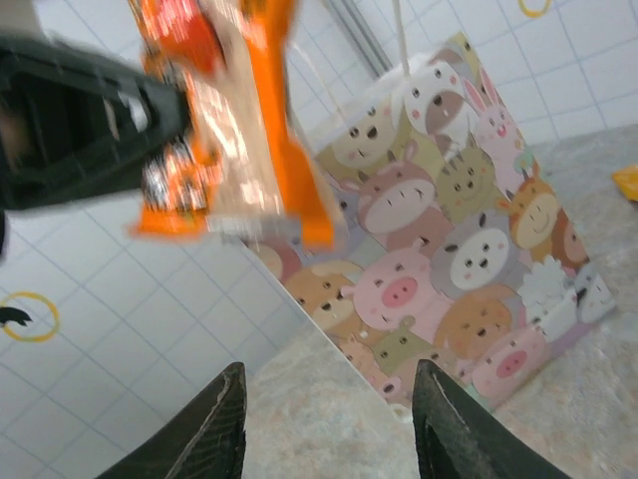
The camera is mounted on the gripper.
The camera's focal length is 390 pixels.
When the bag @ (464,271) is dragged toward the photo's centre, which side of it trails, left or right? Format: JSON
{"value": "right"}

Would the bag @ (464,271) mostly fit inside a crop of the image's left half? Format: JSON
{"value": "no"}

